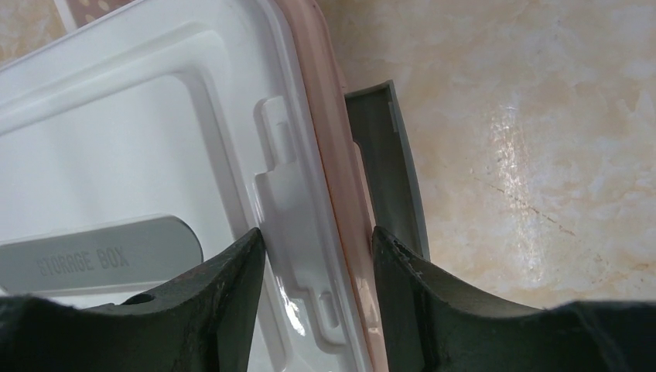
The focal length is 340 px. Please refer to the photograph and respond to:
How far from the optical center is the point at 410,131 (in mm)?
269

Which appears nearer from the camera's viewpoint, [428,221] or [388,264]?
[388,264]

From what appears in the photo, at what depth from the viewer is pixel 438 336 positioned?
0.065 meters

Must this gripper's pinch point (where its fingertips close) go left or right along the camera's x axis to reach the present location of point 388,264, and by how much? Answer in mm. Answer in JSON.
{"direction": "right", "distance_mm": 25}

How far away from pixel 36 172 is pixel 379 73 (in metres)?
0.232

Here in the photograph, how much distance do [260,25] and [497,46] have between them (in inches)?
7.42

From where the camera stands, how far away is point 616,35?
217 mm

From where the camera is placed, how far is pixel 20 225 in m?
0.195

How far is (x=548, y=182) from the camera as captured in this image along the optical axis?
0.819ft

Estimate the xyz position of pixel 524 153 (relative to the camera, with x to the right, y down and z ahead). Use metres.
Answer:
(0.148, -0.026, 0.249)

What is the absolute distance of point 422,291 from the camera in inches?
3.17

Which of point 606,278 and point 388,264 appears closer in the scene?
point 388,264

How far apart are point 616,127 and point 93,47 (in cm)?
31.8

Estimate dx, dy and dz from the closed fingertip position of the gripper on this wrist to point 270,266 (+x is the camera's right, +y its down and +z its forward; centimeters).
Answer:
(-2.2, 1.5, 0.3)

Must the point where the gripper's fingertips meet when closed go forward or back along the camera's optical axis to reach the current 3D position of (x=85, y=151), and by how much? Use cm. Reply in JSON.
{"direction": "forward", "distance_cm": 1.9}

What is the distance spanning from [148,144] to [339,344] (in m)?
0.128

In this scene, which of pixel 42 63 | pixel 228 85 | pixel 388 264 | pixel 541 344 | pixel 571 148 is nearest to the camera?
pixel 541 344

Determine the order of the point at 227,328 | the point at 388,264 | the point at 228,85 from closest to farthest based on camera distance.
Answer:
the point at 227,328
the point at 388,264
the point at 228,85

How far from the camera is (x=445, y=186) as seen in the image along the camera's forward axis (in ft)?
0.891

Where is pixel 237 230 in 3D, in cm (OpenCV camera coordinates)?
(-4.2, 2.0, 15.4)

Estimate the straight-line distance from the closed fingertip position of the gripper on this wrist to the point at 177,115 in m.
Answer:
0.083

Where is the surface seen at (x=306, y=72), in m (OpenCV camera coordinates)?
(-0.009, -0.046, 0.132)

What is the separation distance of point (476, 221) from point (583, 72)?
12.8 centimetres

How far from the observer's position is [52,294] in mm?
201

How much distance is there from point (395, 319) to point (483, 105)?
0.669 feet

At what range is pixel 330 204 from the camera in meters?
0.139

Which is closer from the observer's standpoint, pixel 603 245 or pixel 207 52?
pixel 207 52
